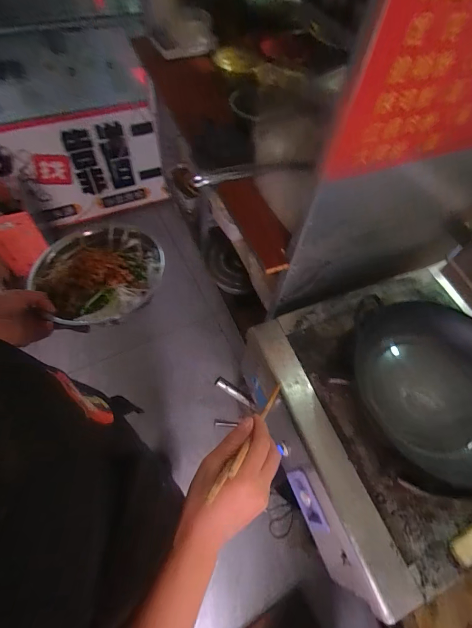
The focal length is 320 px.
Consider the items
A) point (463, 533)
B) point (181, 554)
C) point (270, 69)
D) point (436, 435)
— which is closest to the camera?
point (181, 554)

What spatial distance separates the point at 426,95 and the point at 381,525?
0.726 metres

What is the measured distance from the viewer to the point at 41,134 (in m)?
1.392

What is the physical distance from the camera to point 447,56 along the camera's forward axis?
1.369 feet

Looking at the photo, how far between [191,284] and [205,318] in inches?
6.97

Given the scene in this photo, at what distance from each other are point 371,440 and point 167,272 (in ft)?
3.685

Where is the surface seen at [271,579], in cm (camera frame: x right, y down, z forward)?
(12.2, 91.6, 109.8)

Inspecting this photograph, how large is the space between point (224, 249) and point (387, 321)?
2.480 feet

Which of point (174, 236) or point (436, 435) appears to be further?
point (174, 236)

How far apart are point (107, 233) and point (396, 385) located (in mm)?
705

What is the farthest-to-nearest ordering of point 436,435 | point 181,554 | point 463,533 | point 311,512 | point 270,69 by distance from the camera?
point 270,69 > point 311,512 > point 436,435 > point 463,533 > point 181,554

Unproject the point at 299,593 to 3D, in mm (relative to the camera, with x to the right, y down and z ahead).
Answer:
(209, 926, 1058)

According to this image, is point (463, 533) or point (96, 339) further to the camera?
point (96, 339)

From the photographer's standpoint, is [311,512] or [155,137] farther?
[155,137]

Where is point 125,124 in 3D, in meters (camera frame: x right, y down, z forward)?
(-0.522, -0.894, 1.505)

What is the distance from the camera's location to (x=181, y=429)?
1356 mm

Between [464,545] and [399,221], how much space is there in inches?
27.34

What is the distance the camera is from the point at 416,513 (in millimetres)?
612

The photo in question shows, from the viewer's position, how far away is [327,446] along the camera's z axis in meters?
0.674

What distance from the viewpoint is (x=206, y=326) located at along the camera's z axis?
56.80 inches

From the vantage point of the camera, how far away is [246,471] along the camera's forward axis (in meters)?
0.308

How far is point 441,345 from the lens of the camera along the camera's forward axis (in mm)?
745

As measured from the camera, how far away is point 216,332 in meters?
1.432
